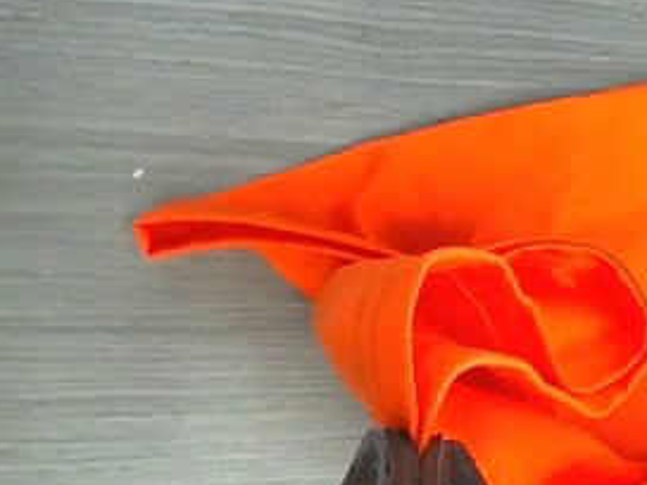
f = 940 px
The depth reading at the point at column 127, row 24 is 34.4 centimetres.
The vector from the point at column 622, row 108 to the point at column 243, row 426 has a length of 19.8 centimetres.
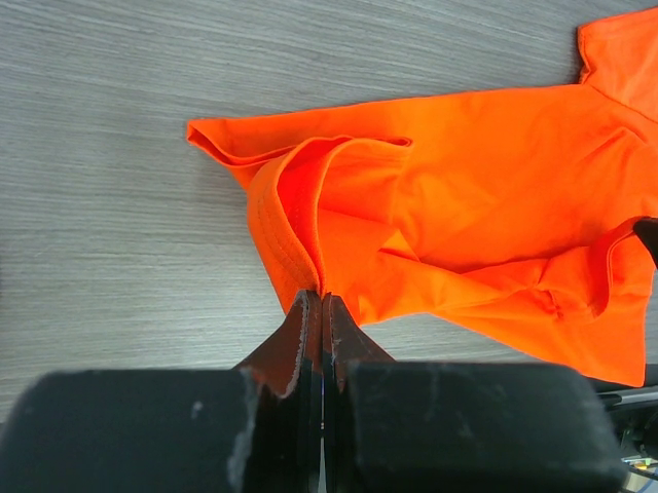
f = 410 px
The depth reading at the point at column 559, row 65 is 37.5 centimetres.
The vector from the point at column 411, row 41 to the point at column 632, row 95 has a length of 24.8 centimetres.
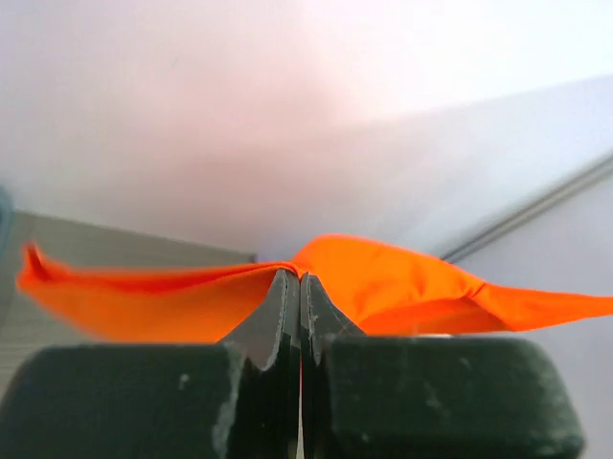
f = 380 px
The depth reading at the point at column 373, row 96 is 54.1 centimetres.
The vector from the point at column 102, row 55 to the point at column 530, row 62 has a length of 57.0 centimetres.
